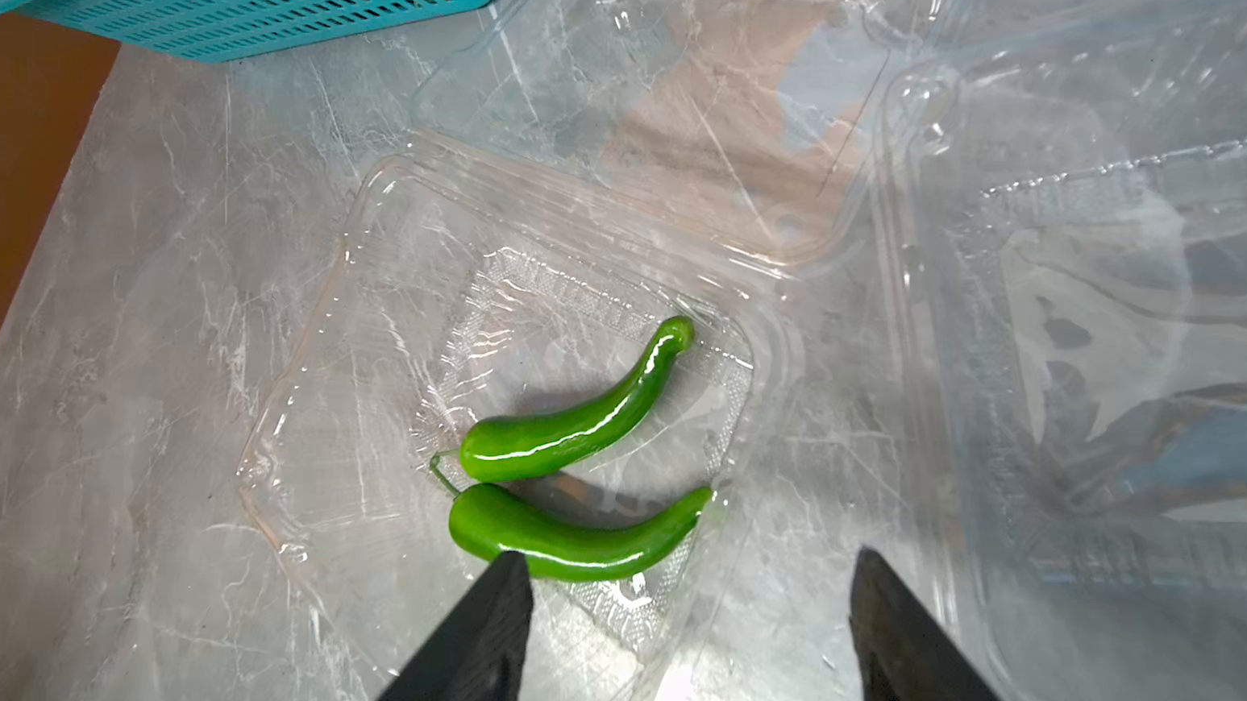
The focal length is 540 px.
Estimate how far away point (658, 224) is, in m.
0.214
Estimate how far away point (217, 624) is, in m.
0.262
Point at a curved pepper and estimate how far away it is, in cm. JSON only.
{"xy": [574, 424], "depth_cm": 19.3}
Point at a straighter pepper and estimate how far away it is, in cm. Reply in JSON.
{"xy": [574, 544], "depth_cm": 18.6}
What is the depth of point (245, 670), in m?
0.248
